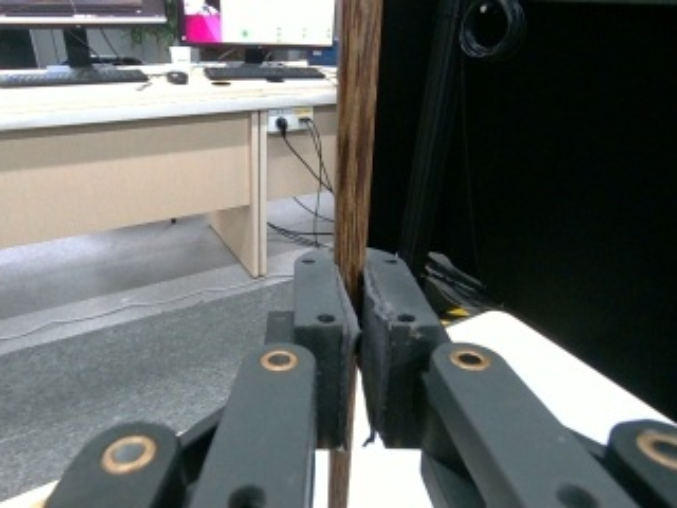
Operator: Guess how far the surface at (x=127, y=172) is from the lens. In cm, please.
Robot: Somewhere near 139.0 centimetres.
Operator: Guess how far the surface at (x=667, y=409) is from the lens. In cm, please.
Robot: Somewhere near 117.1 centimetres.
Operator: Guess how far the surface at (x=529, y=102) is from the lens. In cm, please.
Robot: Somewhere near 126.3 centimetres.
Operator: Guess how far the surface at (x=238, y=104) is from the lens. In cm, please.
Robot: Somewhere near 144.8 centimetres.
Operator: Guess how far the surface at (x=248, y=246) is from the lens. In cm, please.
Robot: Somewhere near 184.4 centimetres.
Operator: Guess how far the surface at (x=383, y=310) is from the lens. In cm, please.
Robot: Somewhere near 8.5 centimetres.
